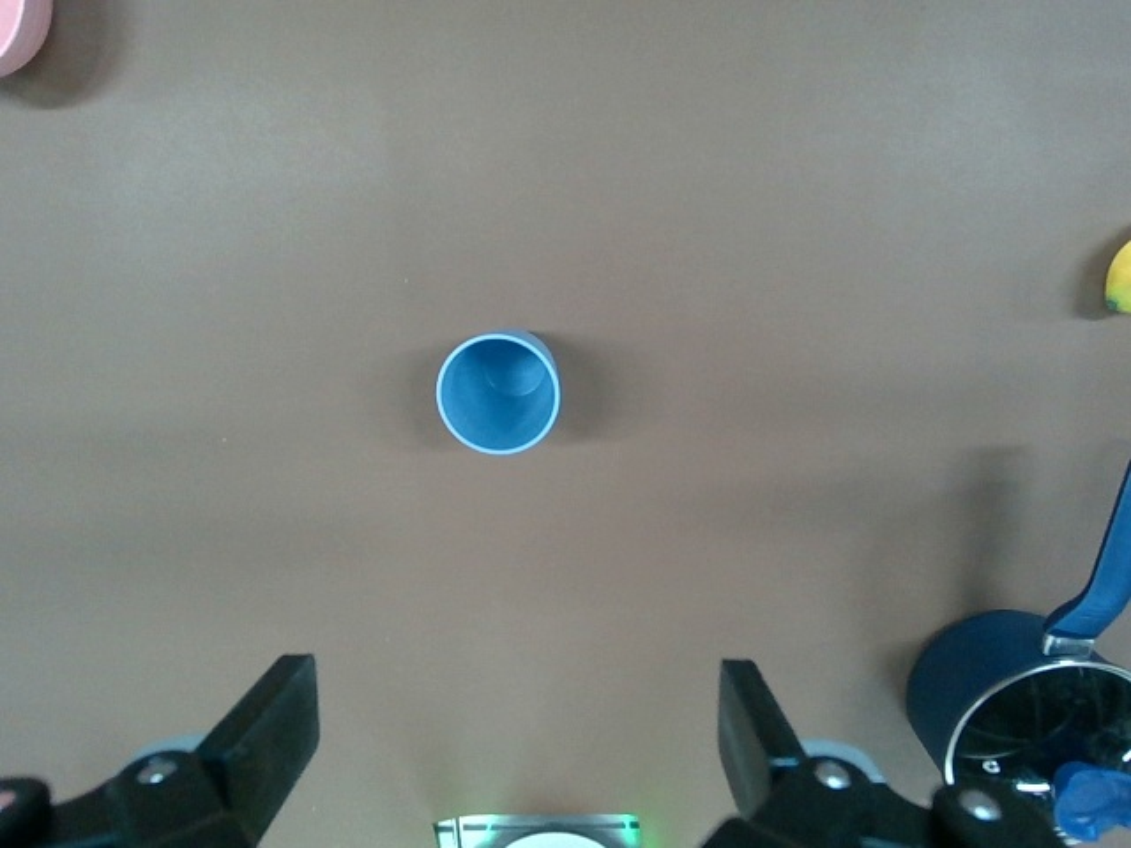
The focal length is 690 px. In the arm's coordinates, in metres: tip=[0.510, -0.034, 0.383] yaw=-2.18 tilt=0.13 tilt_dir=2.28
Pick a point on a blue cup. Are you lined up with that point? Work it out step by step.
Blue cup: pixel (497, 384)
Where the gripper would land: (567, 385)
Error right in the picture ≈ -0.055 m
Error up in the picture ≈ 0.002 m
Picture right, in the arm's axes = (cos(yaw), sin(yaw)) = (cos(-2.18), sin(-2.18)) = (-0.572, -0.820)
Picture up, in the arm's axes = (-sin(yaw), cos(yaw)) = (0.820, -0.572)
Move = error right × picture right + error up × picture up = -0.055 × (-0.572, -0.820) + 0.002 × (0.820, -0.572) = (0.033, 0.044) m
Target = tip + move = (0.510, -0.034) + (0.033, 0.044) = (0.543, 0.010) m
Distance to move = √(0.033² + 0.044²) = 0.055 m
Lined up (within 0.02 m)? 0.055 ≥ 0.02, so no
